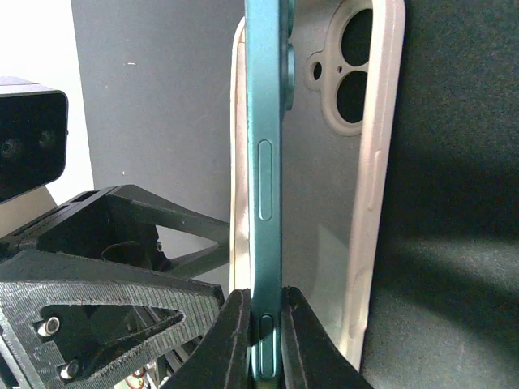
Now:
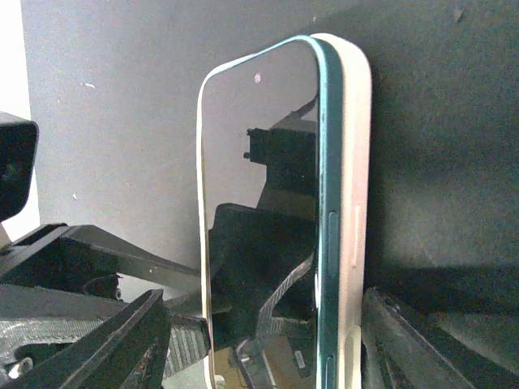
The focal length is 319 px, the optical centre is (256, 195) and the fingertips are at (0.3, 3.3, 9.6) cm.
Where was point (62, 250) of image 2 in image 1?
[108, 205]
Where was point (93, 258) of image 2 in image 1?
[134, 212]
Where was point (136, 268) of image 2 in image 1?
[171, 220]
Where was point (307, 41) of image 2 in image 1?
out of view
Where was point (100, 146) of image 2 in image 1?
[142, 117]
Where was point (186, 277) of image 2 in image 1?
[215, 227]
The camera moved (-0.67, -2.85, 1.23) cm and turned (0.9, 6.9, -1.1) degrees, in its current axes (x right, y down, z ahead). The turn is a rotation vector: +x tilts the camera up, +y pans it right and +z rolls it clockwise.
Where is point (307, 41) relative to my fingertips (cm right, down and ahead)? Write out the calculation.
Match in image 1: out of view, so can't triangulate
Depth by eye ≈ 8.6 cm
Right of the camera = (x - centre x) × depth / focal length = (307 - 256) × 8.6 / 319 = 1.4 cm
Down from the camera = (y - centre y) × depth / focal length = (41 - 195) × 8.6 / 319 = -4.2 cm
From the fingertips = (right, down, depth) - fingertips = (1.4, -4.2, 8.6) - (0.3, 3.3, 9.6) = (1.1, -7.5, -1.0) cm
Between the fingers? no
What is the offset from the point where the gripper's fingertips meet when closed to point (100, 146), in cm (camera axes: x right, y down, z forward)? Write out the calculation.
Match in image 1: (142, 117)
Lens distortion: small
Corrected for the turn = (142, 117) rotated by (-0.9, -6.9, 1.1) degrees = (99, 116)
Parallax in y = 116 - 146 = -30 px
Pixels from centre = 116 - 195 = -79 px
Depth = (focal length × move down - pixels from centre × move ahead) / parallax = (319 × (-2.85) - (-79) × 1.23) / (-30) = (-909.15 - (-97.17)) / (-30) = -811.98 / (-30) = 27.1 cm
Right of the camera ≈ -13.4 cm
Down from the camera ≈ -4.2 cm
From the fingertips = (right, down, depth) - fingertips = (-13.4, -4.2, 27.1) - (0.3, 3.3, 9.6) = (-13.7, -7.5, 17.5) cm
Between the fingers? no
